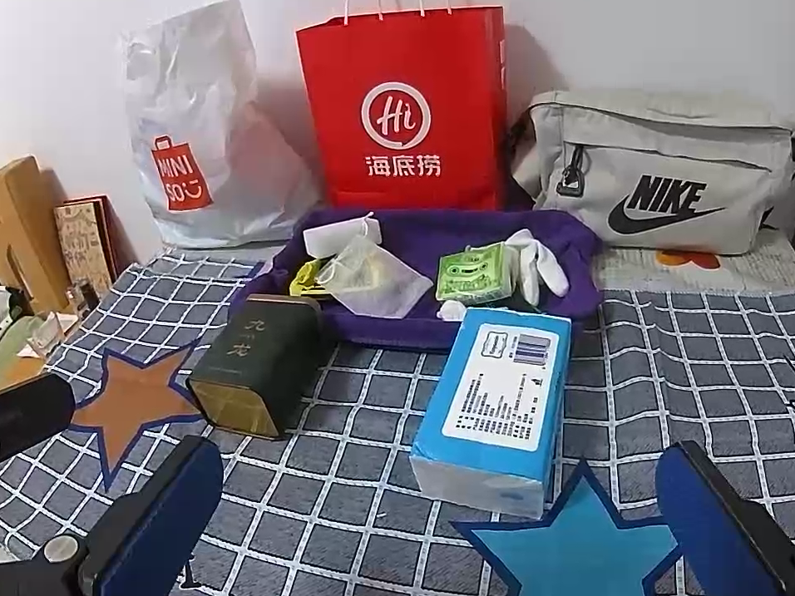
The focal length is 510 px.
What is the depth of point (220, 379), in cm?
37.5
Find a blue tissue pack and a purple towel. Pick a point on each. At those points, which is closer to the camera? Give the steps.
Blue tissue pack: pixel (482, 447), depth: about 31.7 cm
Purple towel: pixel (418, 237), depth: about 62.7 cm
Compare the depths: 31.7 < 62.7
Answer: blue tissue pack
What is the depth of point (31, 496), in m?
0.33
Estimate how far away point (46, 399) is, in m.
0.12
